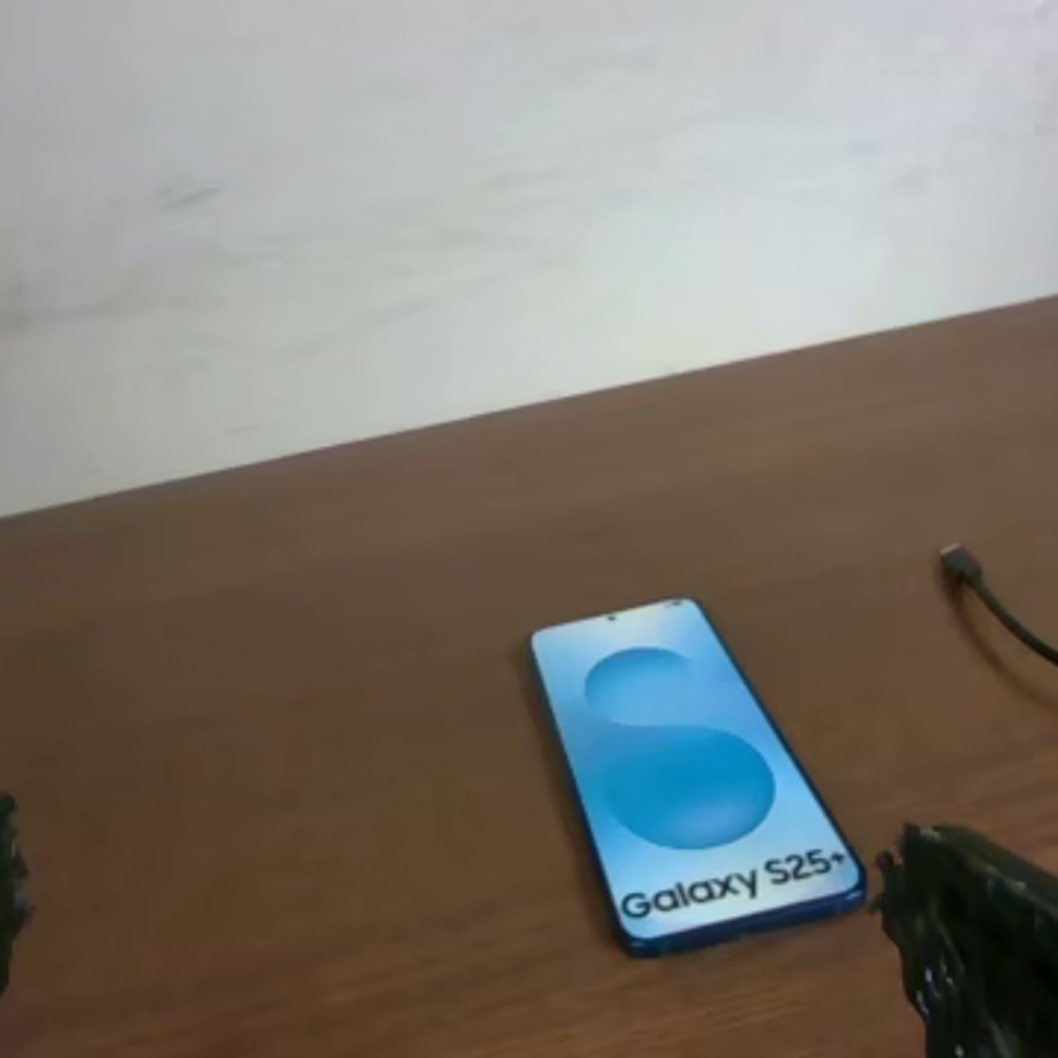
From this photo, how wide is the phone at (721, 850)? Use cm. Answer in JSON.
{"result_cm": 7.4}
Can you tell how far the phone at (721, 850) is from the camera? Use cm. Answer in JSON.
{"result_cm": 29.5}
